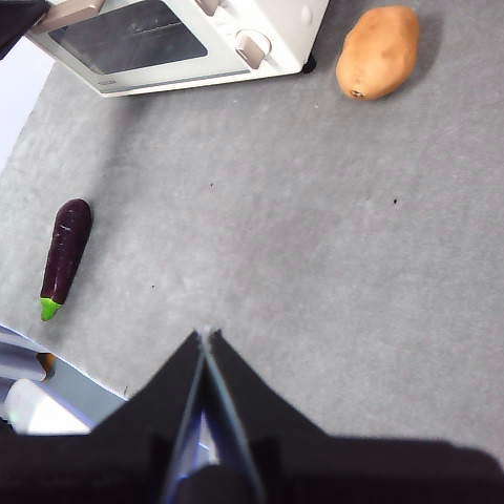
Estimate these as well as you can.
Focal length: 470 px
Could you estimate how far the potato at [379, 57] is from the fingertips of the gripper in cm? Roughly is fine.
37
